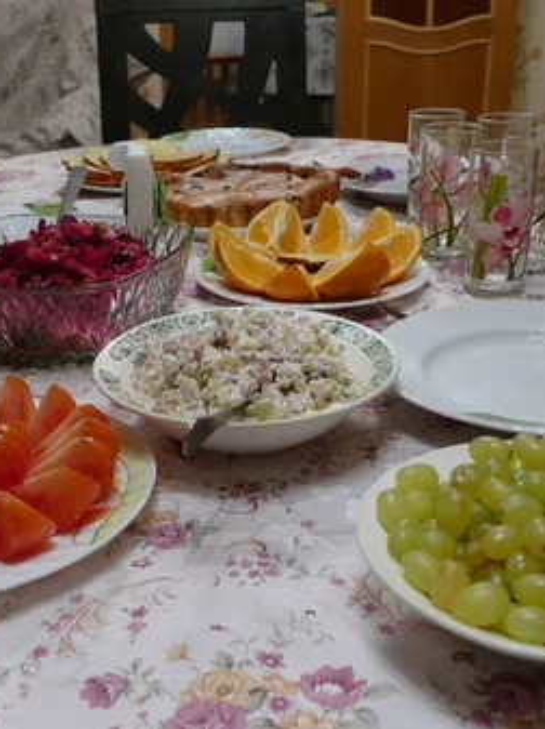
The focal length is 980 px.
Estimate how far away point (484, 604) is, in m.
0.480
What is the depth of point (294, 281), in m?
1.037
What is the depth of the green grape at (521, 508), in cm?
51.9
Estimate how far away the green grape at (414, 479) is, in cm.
58.1
